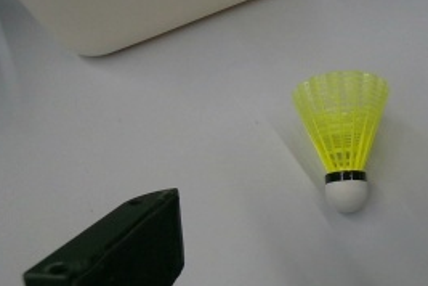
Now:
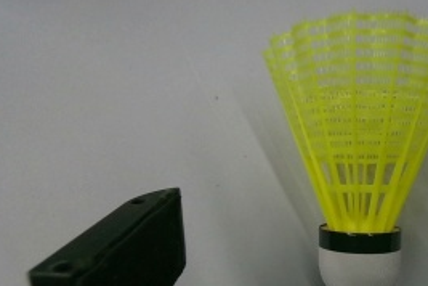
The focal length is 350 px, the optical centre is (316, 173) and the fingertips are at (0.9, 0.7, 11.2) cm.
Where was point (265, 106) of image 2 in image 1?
[287, 125]
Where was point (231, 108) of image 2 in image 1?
[267, 128]
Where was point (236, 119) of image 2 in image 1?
[271, 133]
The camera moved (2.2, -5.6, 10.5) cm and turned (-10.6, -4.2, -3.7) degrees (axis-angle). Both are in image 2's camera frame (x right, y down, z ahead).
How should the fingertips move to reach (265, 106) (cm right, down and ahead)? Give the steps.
In image 1: (287, 125)
Lens distortion: small
Corrected for the turn = (287, 125) rotated by (10.6, 4.2, 3.7) degrees = (318, 56)
Disparity in x = 318 − 265 = 53 px
Pixels from centre = 318 − 316 = 2 px
Depth = (focal length × move right − pixels from centre × move ahead) ÷ disparity = (350 × 2.2 − 2 × 10.5) ÷ 53 = (770 − 21) ÷ 53 = 749 ÷ 53 = 14.1 cm
Right of the camera = (x − centre x) × depth ÷ focal length = (265 − 316) × 14.1 ÷ 350 = -2.1 cm
Down from the camera = (y − centre y) × depth ÷ focal length = (106 − 173) × 14.1 ÷ 350 = -2.7 cm
Offset = (right, down, depth) − fingertips = (-2.1, -2.7, 14.1) − (0.9, 0.7, 11.2) = (-3.0, -3.4, 2.9) cm
Is that point where the fingertips would close? no
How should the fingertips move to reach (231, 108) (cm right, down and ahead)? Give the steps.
In image 1: (267, 128)
Lens distortion: small
Corrected for the turn = (267, 128) rotated by (10.6, 4.2, 3.7) degrees = (297, 58)
Disparity in x = 297 − 231 = 66 px
Pixels from centre = 297 − 316 = -19 px
Depth = (focal length × move right − pixels from centre × move ahead) ÷ disparity = (350 × 2.2 − (-19) × 10.5) ÷ 66 = (770 − (-199.5)) ÷ 66 = 969.5 ÷ 66 = 14.7 cm
Right of the camera = (x − centre x) × depth ÷ focal length = (231 − 316) × 14.7 ÷ 350 = -3.6 cm
Down from the camera = (y − centre y) × depth ÷ focal length = (108 − 173) × 14.7 ÷ 350 = -2.7 cm
Offset = (right, down, depth) − fingertips = (-3.6, -2.7, 14.7) − (0.9, 0.7, 11.2) = (-4.5, -3.4, 3.5) cm
Is that point where the fingertips would close? no
